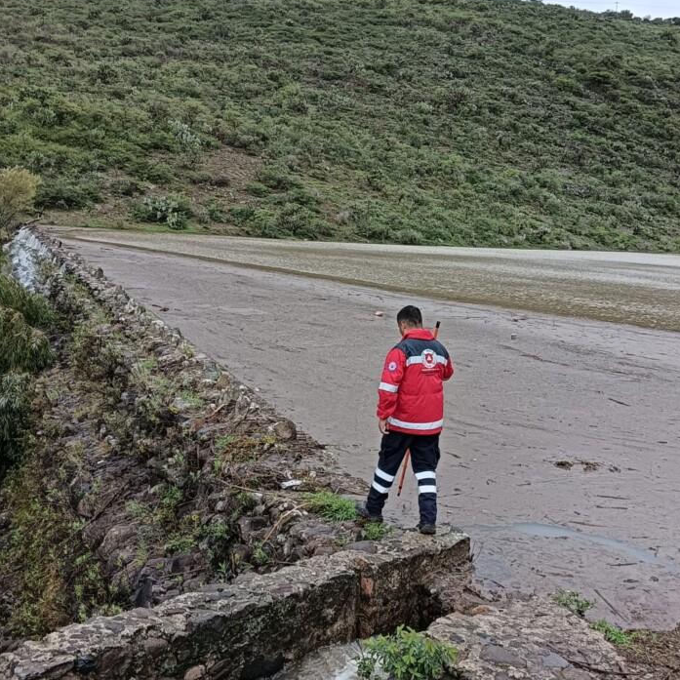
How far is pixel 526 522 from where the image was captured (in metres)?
8.07

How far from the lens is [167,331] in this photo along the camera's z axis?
14031 millimetres

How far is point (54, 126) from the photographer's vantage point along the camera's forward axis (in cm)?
4921

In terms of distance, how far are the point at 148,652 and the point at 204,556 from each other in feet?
8.60

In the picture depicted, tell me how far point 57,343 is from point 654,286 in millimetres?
20765

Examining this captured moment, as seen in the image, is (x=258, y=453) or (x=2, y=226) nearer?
(x=258, y=453)

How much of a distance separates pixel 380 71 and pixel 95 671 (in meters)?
72.1

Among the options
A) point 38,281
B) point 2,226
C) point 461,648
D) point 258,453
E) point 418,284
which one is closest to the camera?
point 461,648

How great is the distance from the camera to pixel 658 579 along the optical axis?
688cm

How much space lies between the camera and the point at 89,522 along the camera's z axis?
9.33 m

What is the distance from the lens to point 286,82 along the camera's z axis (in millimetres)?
66276

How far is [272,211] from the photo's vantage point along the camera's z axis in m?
45.5

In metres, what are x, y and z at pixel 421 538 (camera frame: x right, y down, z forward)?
(0.66, 1.61, 6.59)

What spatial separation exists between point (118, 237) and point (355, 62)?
42.4 meters

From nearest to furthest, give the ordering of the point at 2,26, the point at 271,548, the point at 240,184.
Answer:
the point at 271,548, the point at 240,184, the point at 2,26

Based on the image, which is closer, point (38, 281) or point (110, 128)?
point (38, 281)

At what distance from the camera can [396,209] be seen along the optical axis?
161 ft

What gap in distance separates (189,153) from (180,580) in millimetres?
46132

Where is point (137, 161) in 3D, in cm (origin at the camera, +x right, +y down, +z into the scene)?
(-1162, -1024, 4760)

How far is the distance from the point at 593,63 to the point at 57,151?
173ft

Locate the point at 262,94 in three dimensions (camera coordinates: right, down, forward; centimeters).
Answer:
(-591, -1891, 6353)

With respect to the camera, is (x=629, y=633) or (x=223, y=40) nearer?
(x=629, y=633)

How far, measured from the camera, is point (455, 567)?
21.6 ft
